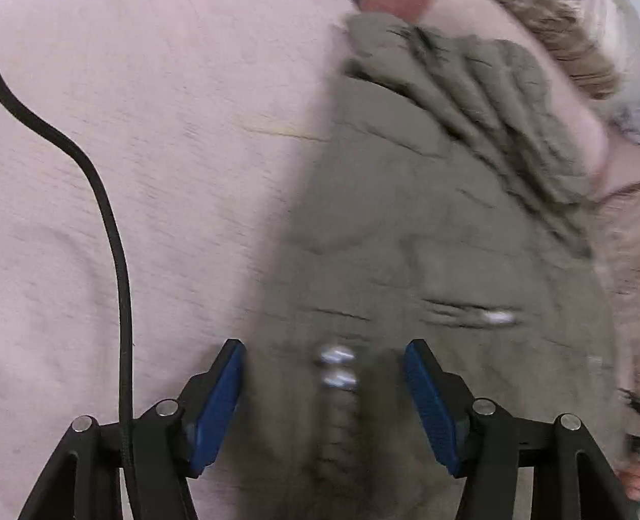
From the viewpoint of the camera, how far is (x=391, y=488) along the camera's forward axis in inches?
4.48

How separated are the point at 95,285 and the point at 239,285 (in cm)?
6.3

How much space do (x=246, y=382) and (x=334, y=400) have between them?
3.8 cm

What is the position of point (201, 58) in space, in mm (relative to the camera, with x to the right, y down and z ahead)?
(-87, -146, 181)

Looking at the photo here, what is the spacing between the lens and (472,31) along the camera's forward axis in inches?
16.75

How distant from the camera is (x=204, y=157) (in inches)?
5.88

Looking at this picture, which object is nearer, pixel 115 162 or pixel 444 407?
pixel 444 407

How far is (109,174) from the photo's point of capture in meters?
0.120

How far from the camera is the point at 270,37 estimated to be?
23.6 centimetres

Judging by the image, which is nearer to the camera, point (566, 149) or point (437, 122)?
point (437, 122)

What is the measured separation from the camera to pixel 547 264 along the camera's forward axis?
24.5 centimetres

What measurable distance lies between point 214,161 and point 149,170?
35 mm

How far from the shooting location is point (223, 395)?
8.8 centimetres

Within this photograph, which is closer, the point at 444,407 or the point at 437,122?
the point at 444,407

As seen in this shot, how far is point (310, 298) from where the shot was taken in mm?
143

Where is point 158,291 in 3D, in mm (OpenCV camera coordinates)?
(-65, 12, 113)

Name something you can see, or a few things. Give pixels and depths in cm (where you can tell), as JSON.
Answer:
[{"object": "pink quilted bed", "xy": [126, 153], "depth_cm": 12.8}, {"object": "grey-green quilted coat", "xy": [430, 238]}, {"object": "black cable", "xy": [116, 238]}]

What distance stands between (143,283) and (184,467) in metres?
0.077
